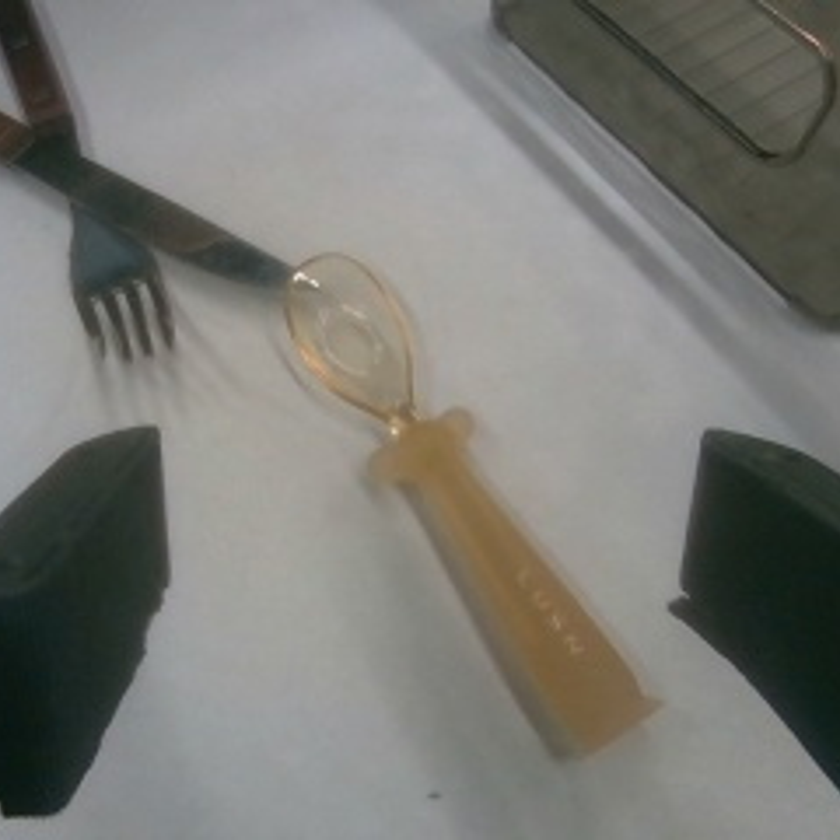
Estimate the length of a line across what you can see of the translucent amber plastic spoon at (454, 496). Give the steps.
True span: about 13.9 cm
Opposite edges: (306, 267), (612, 740)
Span in the image = sqrt((612 - 306)^2 + (740 - 267)^2) = 563 px
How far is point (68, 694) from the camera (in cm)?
7.1
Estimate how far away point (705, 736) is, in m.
0.158
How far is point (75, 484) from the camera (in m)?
0.083
